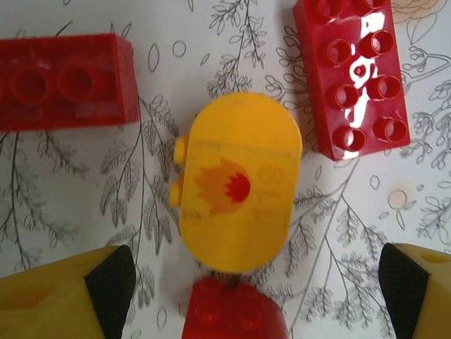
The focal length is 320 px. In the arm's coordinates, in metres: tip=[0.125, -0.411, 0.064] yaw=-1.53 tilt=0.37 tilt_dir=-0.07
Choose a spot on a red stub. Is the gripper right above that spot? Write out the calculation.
Red stub: pixel (234, 314)
Spot straight below the gripper: (253, 238)
Gap right in the picture ~ -0.008 m
Gap up in the picture ~ -0.035 m
Picture right, in the arm's axes = (cos(yaw), sin(yaw)) = (cos(-1.53), sin(-1.53)) = (0.041, -0.999)
Picture up, in the arm's axes = (-sin(yaw), cos(yaw)) = (0.999, 0.041)
Move = gap right * picture right + gap up * picture up = -0.008 * (0.041, -0.999) + (-0.035) * (0.999, 0.041) = (-0.035, 0.007) m
Goal = tip + move = (0.125, -0.411) + (-0.035, 0.007) = (0.090, -0.404) m
Length of the move = sqrt((-0.035)**2 + 0.007**2) = 0.036 m
Lined up (within 0.02 m)? 0.036 >= 0.02, so no
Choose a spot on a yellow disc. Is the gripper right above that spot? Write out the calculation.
Yellow disc: pixel (237, 180)
Spot straight below the gripper: (253, 238)
Gap right in the picture ~ -0.005 m
Gap up in the picture ~ 0.021 m
Picture right, in the arm's axes = (cos(yaw), sin(yaw)) = (cos(-1.53), sin(-1.53)) = (0.041, -0.999)
Picture up, in the arm's axes = (-sin(yaw), cos(yaw)) = (0.999, 0.041)
Move = gap right * picture right + gap up * picture up = -0.005 * (0.041, -0.999) + 0.021 * (0.999, 0.041) = (0.021, 0.006) m
Goal = tip + move = (0.125, -0.411) + (0.021, 0.006) = (0.146, -0.405) m
Length of the move = sqrt(0.021**2 + 0.006**2) = 0.022 m
Lined up (within 0.02 m)? 0.022 >= 0.02, so no
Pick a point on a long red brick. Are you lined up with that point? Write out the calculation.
Long red brick: pixel (56, 82)
Spot straight below the gripper: (253, 238)
Gap right in the picture ~ -0.068 m
Gap up in the picture ~ 0.055 m
Picture right, in the arm's axes = (cos(yaw), sin(yaw)) = (cos(-1.53), sin(-1.53)) = (0.041, -0.999)
Picture up, in the arm's axes = (-sin(yaw), cos(yaw)) = (0.999, 0.041)
Move = gap right * picture right + gap up * picture up = -0.068 * (0.041, -0.999) + 0.055 * (0.999, 0.041) = (0.052, 0.070) m
Goal = tip + move = (0.125, -0.411) + (0.052, 0.070) = (0.177, -0.341) m
Length of the move = sqrt(0.052**2 + 0.070**2) = 0.087 m
Lined up (within 0.02 m)? 0.087 >= 0.02, so no
